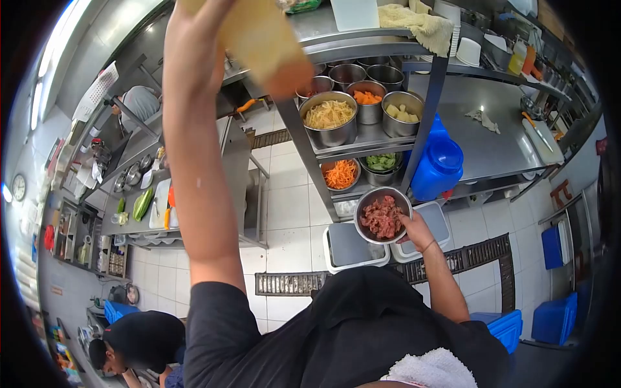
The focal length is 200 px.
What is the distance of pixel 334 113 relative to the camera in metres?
0.488

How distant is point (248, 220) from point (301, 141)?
1.243 metres

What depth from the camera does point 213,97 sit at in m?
0.174

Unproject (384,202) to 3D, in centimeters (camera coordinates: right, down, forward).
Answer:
(23.2, 2.0, 58.4)

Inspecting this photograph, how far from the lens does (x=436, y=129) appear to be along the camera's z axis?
0.527 meters

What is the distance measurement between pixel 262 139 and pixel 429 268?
217.7 centimetres

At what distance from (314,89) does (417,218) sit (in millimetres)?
507

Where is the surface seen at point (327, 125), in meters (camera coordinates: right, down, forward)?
(0.047, -0.182, 0.485)

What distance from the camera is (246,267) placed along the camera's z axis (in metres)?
1.649

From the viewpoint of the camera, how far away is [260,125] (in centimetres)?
234.4

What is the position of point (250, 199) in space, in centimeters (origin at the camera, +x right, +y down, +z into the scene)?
(-50.3, 2.8, 163.5)

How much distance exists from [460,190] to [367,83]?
101.0 cm

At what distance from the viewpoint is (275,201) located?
6.021 feet

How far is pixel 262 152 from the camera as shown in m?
2.086

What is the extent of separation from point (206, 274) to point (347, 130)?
0.452 m

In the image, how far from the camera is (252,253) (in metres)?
1.750

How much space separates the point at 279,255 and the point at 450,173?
142.4cm

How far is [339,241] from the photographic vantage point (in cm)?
88.0
